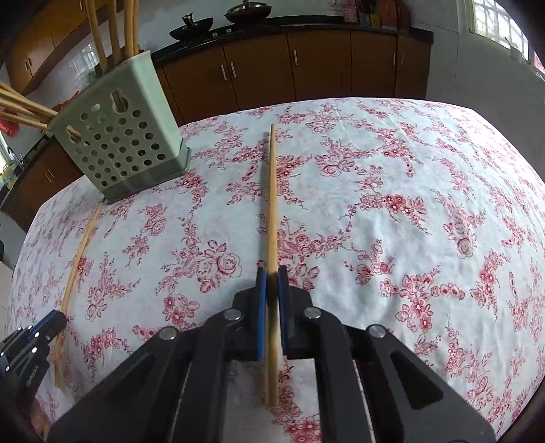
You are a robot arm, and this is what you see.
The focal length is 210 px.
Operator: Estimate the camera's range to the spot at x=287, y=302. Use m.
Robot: ~0.081 m.
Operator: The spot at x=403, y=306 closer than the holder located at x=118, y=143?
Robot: Yes.
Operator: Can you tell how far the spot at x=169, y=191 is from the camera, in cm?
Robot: ~20.7 cm.
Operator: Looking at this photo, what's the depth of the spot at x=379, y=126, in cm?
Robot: ~23.1 cm.
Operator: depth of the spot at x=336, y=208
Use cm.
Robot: ~16.0 cm.
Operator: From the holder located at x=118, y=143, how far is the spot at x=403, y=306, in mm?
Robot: ~286 mm.
